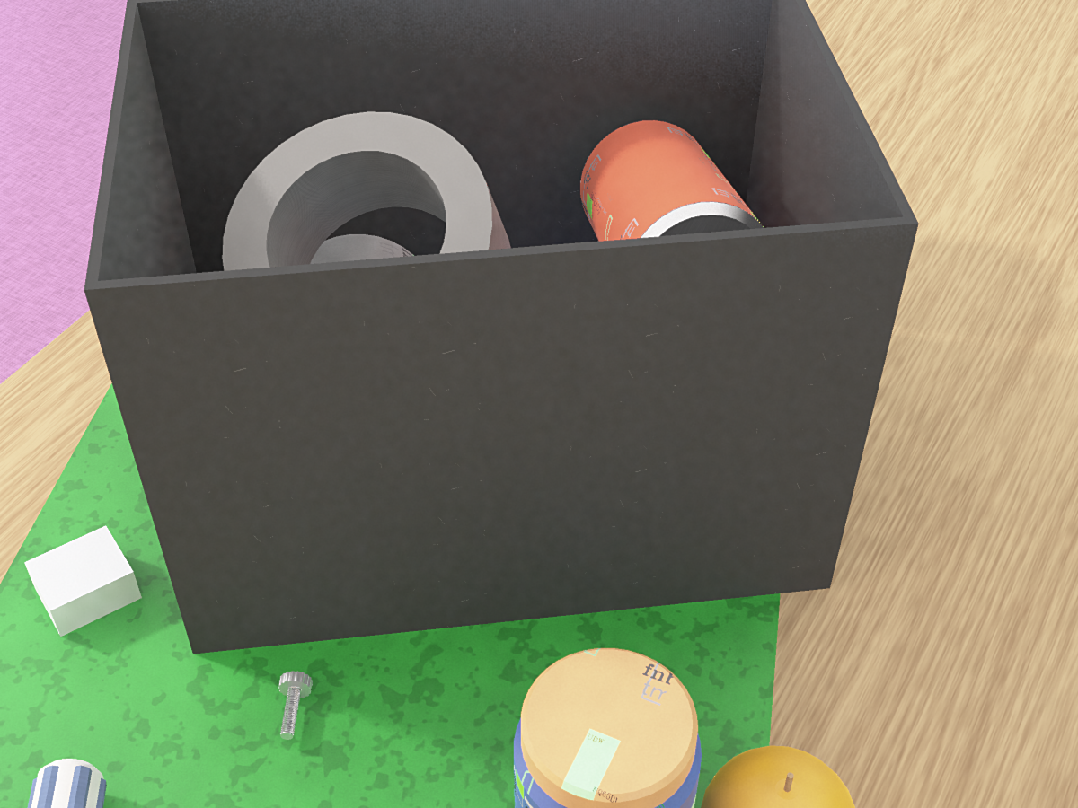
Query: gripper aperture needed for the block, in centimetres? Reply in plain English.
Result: About 4.0 cm, judging by the image.
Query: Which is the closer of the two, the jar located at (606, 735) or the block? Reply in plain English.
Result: Looks like the jar.
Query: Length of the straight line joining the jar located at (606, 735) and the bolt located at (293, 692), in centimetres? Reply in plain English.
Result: I'd say 18.2 cm.
